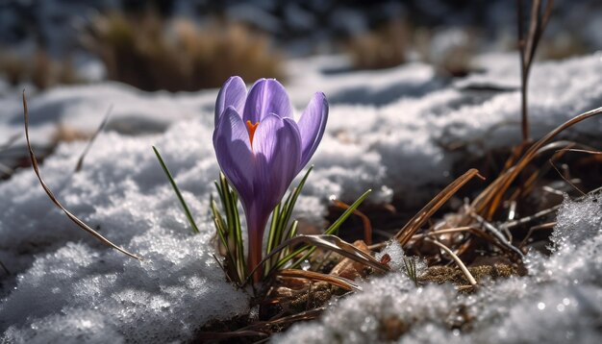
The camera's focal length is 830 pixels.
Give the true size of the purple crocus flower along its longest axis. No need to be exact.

95 millimetres

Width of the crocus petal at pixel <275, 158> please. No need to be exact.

21 millimetres

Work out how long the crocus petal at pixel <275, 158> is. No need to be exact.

45 millimetres

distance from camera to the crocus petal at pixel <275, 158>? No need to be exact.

394 millimetres

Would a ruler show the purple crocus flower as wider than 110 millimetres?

no

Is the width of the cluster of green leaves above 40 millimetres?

yes

